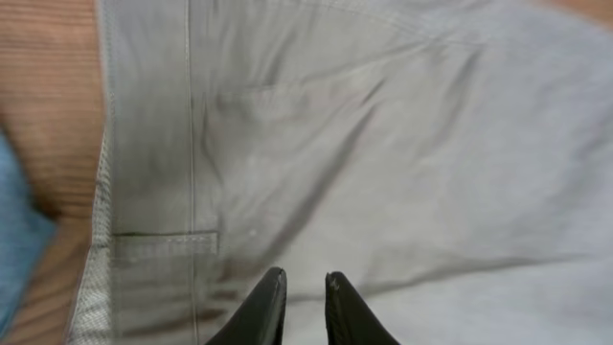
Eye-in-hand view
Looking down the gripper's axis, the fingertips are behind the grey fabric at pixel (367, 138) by 4.6 inches.
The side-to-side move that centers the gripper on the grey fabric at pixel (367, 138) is 1.5 inches right.
